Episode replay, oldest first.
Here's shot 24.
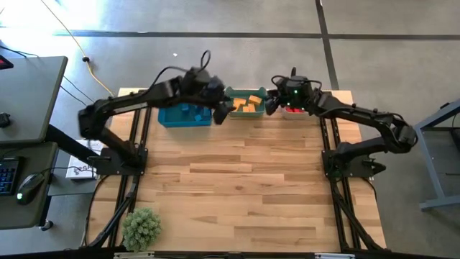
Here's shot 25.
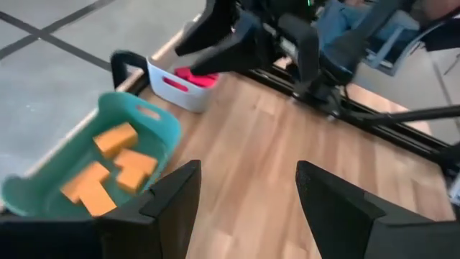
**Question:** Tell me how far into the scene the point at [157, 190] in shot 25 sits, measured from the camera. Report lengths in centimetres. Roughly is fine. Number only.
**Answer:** 7

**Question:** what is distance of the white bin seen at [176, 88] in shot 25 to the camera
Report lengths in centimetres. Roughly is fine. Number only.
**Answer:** 45

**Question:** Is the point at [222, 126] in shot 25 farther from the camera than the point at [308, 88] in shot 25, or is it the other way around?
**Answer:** point at [308, 88] in shot 25

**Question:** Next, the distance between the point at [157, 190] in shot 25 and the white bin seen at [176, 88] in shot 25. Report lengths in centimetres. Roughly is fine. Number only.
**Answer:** 40

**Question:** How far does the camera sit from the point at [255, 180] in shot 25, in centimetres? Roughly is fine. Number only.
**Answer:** 43

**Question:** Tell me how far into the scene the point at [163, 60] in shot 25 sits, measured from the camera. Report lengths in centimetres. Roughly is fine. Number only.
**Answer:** 51

